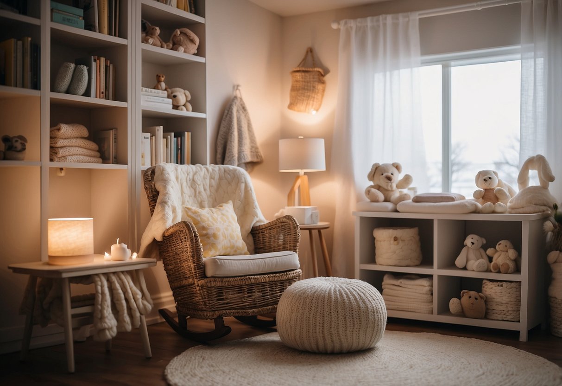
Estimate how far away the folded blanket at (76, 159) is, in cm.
304.5
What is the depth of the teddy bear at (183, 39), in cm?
369.7
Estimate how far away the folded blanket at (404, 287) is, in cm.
347.1
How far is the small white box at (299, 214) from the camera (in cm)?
386.7
